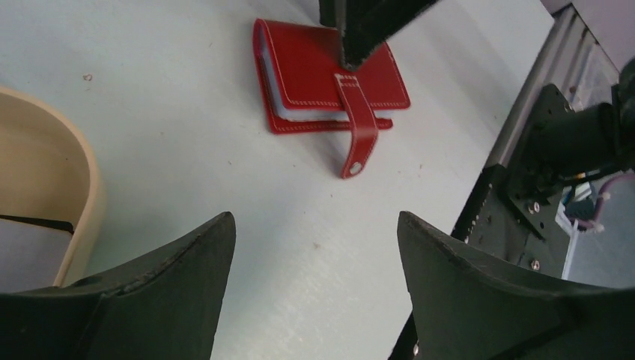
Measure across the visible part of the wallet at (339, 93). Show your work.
True size ≈ 12.2 cm
Endpoints: (253, 37), (390, 127)
Size in the image = sqrt((390 - 253)^2 + (127 - 37)^2) = 164 px
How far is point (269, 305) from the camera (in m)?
0.188
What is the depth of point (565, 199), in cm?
35.4
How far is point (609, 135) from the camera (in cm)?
28.6
